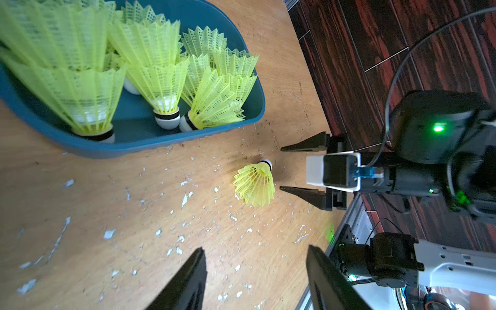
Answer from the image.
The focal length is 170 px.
Depth-wise, along the approach, the shuttlecock @ column 254, row 183 lies in front of the fingers by 18 cm.
